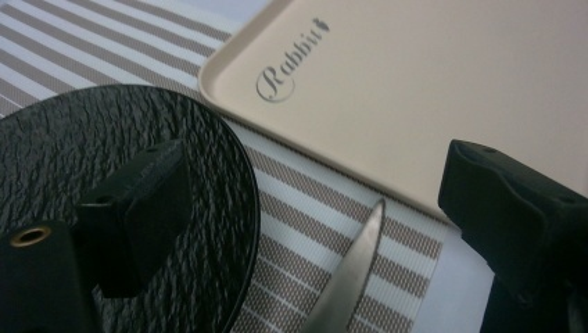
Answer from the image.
Quick check: how far is the knife at pixel (350,272) from pixel (438,294)? (Unit: m) Round it. 0.05 m
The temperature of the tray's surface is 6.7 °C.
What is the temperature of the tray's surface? 6.7 °C
Let me know the depth of pixel (346,74). (Unit: m) Round it. 0.23 m
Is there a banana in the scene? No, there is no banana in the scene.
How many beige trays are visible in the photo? There is one beige tray visible.
Figure out whether pixel (438,294) or pixel (296,58) is nearer the camera. Pixel (438,294)
Camera distance of the knife at pixel (350,272)? (Unit: m) Round it. 0.16 m
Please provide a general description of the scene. A striped mat lies on a pale surface, with a dark textured plate on the left and a light beige tray towards the upper right. A pointed metal object lies on the mat between them. Black gripper parts are visible at both sides of the view.
